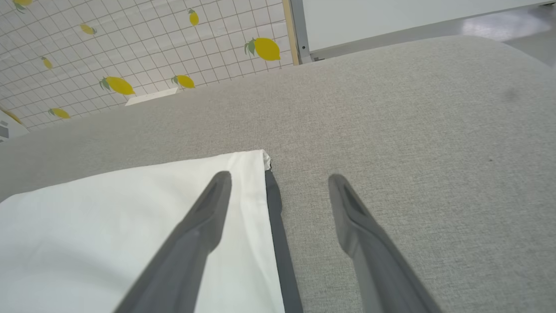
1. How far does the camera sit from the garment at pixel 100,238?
0.222m
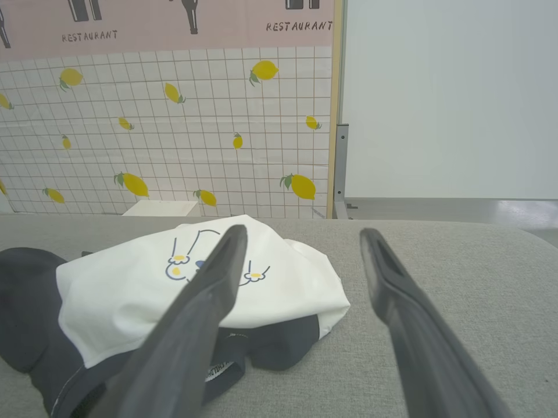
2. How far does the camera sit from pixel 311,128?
0.799m
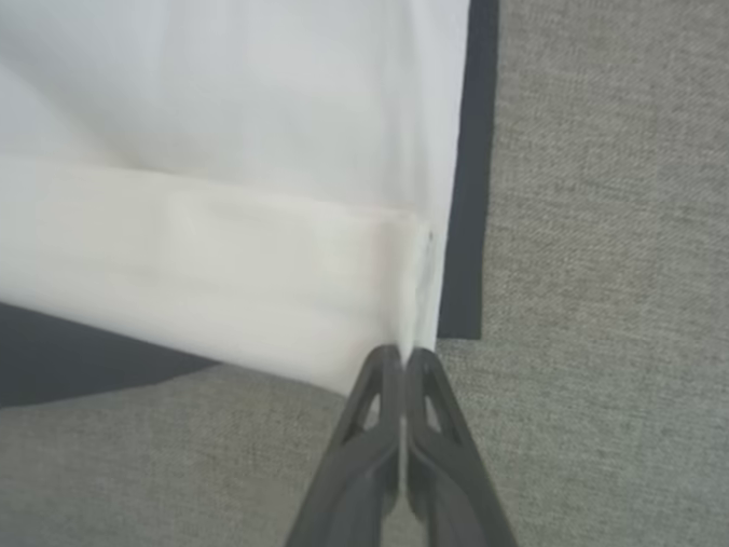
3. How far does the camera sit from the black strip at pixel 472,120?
0.123m
